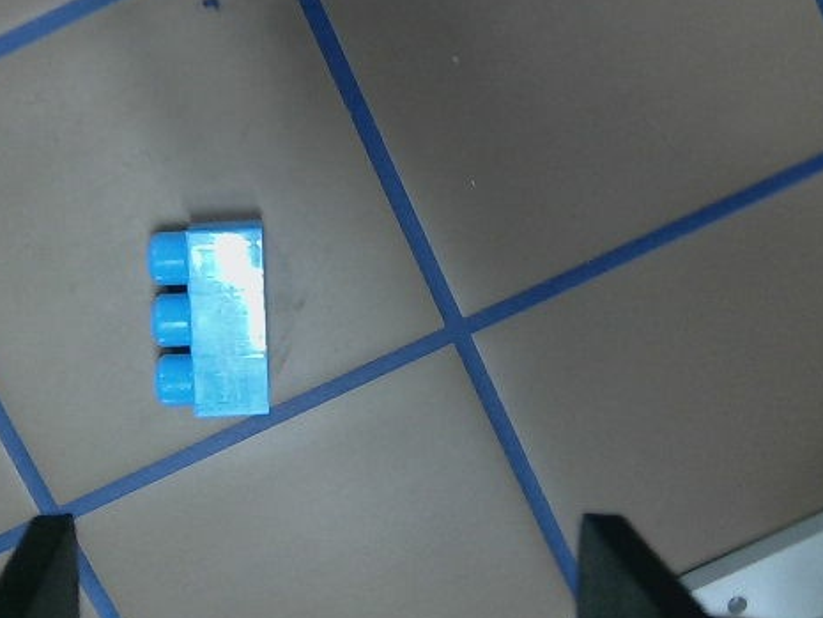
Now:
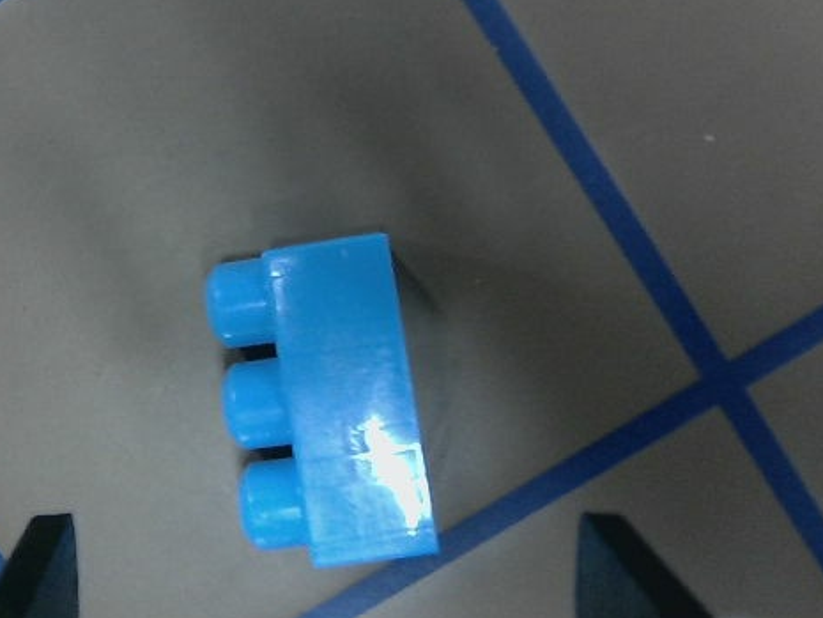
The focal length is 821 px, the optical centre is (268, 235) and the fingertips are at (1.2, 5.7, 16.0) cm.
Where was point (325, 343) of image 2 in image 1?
[218, 288]
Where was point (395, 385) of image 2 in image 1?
[258, 315]
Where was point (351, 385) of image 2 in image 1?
[230, 313]
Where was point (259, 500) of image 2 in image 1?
[167, 377]
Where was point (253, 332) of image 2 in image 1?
[175, 277]
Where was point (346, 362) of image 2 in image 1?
[229, 300]
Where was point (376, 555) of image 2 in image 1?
[233, 413]
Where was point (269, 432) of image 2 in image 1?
[178, 338]
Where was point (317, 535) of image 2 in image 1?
[199, 399]
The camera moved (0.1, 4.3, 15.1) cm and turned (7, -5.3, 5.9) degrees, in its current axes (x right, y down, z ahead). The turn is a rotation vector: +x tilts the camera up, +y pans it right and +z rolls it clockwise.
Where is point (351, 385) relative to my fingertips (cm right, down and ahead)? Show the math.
Same point in image 1: (230, 313)
Lens distortion: small
With the camera's turn undone = (230, 313) rotated by (-7, 5.3, -5.9) degrees = (320, 416)
Shift in x = 320 - 351 = -31 px
Pixels from centre = 320 - 268 = 52 px
Depth = (focal length × move right - pixels from centre × move ahead) / shift = (821 × 0.1 - 52 × 15.1) / (-31) = (82.1 - 785.2) / (-31) = -703.1 / (-31) = 22.7 cm
Right of the camera = (x - centre x) × depth / focal length = (351 - 268) × 22.7 / 821 = 2.3 cm
Down from the camera = (y - centre y) × depth / focal length = (385 - 235) × 22.7 / 821 = 4.1 cm
From the fingertips = (right, down, depth) - fingertips = (2.3, 4.1, 22.7) - (1.2, 5.7, 16.0) = (1.1, -1.6, 6.7) cm
Between the fingers? no
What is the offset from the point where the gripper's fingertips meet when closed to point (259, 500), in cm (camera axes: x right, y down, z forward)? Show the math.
Same point in image 1: (167, 377)
Lens distortion: small
With the camera's turn undone = (167, 377) rotated by (-7, 5.3, -5.9) degrees = (262, 488)
Shift in y = 488 - 500 = -12 px
Pixels from centre = 488 - 235 = 253 px
Depth = (focal length × move down - pixels from centre × move ahead) / shift = (821 × 4.3 - 253 × 15.1) / (-12) = (3530.3 - 3820.3) / (-12) = -290 / (-12) = 24.2 cm
Right of the camera = (x - centre x) × depth / focal length = (259 - 268) × 24.2 / 821 = -0.3 cm
Down from the camera = (y - centre y) × depth / focal length = (500 - 235) × 24.2 / 821 = 7.8 cm
From the fingertips = (right, down, depth) - fingertips = (-0.3, 7.8, 24.2) - (1.2, 5.7, 16.0) = (-1.5, 2.1, 8.2) cm
Between the fingers? no
